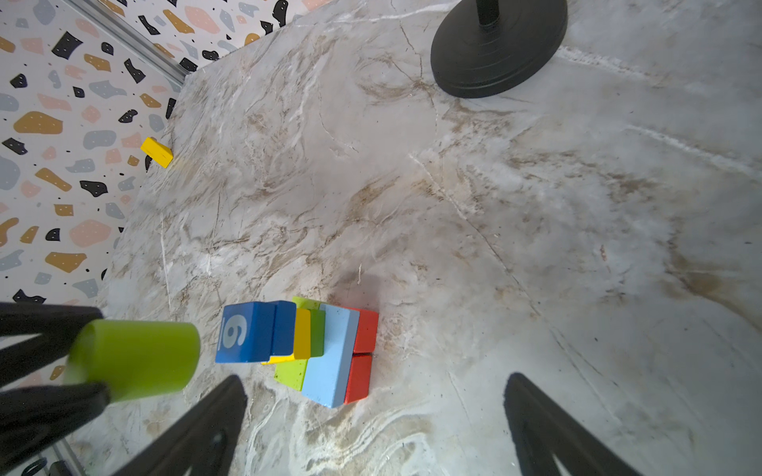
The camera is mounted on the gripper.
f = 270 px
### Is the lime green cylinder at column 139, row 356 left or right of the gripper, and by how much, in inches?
Estimate: 3.6in to the left.

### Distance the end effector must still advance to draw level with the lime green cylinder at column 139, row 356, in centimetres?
Estimated 1.4cm.

